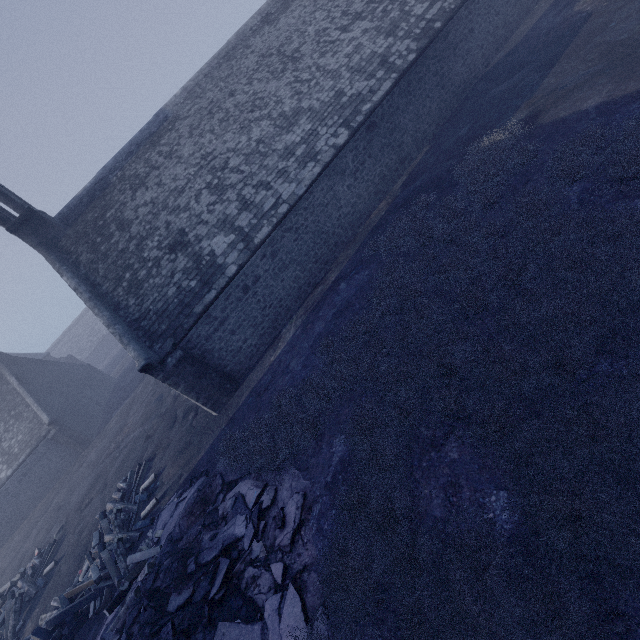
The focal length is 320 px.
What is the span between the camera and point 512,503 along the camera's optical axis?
419cm

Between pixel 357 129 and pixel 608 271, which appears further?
pixel 357 129

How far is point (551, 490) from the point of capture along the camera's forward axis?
3852mm

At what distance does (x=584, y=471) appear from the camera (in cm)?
368

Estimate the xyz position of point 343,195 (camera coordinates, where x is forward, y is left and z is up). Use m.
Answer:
(13.07, -0.96, 5.09)

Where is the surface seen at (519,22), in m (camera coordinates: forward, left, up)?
(15.49, -9.66, 14.40)

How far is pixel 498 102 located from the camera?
11961 mm

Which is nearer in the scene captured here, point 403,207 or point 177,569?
point 177,569

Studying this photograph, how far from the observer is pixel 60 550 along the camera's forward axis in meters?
14.8

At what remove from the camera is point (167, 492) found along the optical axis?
11023 mm

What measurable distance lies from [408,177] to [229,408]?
1178cm

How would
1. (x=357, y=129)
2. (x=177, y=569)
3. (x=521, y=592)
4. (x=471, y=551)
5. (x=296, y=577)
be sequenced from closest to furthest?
(x=521, y=592)
(x=471, y=551)
(x=296, y=577)
(x=177, y=569)
(x=357, y=129)

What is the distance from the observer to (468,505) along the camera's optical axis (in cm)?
453

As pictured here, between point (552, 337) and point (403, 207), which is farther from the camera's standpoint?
point (403, 207)

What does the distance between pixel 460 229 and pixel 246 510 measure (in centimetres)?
856

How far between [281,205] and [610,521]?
38.6 ft

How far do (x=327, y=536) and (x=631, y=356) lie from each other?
17.8 ft

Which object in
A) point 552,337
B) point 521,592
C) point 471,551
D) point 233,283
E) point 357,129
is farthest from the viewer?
point 357,129

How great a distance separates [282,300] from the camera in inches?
501

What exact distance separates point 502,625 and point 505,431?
215cm

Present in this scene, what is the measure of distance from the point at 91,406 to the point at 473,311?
111ft

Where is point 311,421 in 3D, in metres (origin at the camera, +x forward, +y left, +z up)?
(7.79, 0.21, -2.47)

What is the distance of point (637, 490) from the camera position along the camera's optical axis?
10.7 ft
